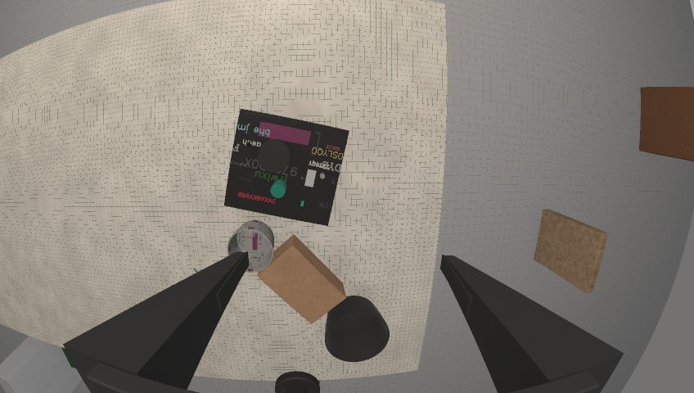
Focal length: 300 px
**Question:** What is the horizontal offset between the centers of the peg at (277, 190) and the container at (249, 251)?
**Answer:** Around 9.9 cm

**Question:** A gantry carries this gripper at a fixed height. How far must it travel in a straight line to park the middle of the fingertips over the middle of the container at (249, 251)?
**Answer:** Around 14.5 cm

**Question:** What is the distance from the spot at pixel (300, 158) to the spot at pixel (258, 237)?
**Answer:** Around 14.4 cm

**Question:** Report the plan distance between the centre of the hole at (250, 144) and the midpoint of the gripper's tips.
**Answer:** Around 9.9 cm

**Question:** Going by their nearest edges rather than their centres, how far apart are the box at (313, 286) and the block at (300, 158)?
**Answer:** Around 3.5 cm

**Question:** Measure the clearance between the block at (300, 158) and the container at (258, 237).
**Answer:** Around 2.2 cm

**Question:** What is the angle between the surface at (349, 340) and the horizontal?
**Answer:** Around 81°

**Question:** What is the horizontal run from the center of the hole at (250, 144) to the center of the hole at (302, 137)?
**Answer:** Around 7.0 cm

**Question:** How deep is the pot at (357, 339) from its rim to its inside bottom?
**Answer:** Around 6.1 cm

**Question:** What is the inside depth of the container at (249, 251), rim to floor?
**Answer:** Around 4.4 cm

